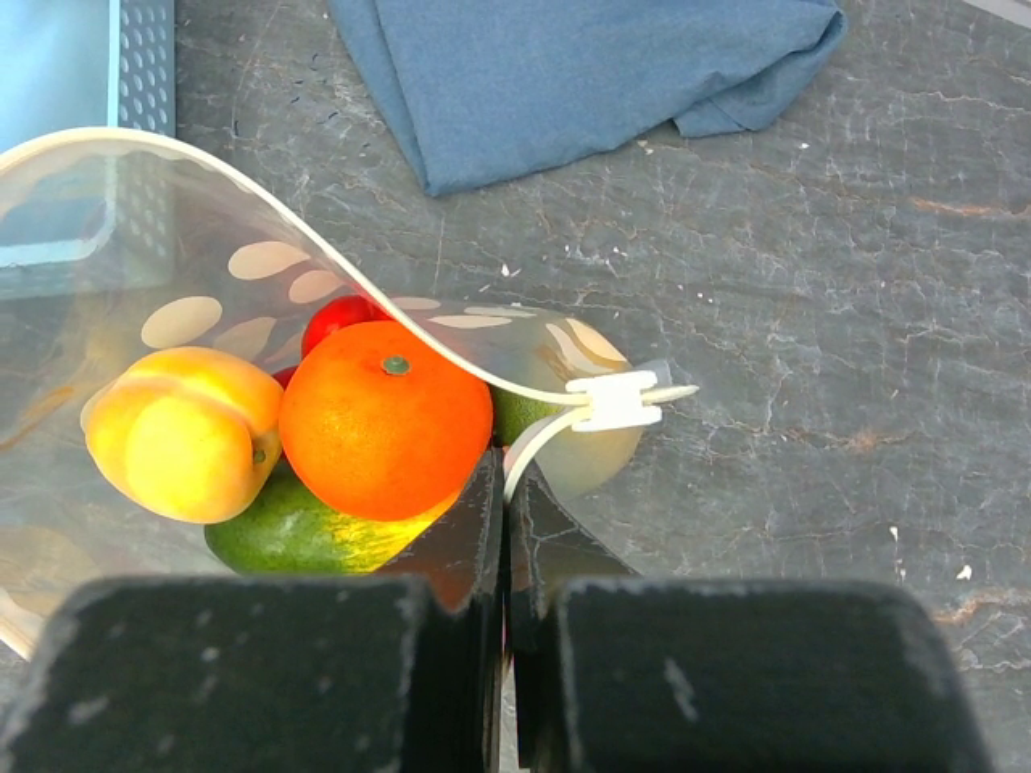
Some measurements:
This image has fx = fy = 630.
the yellow fruit located at [181, 430]_width ... 0.059 m.
depth of the orange fruit located at [384, 422] ... 0.212 m.
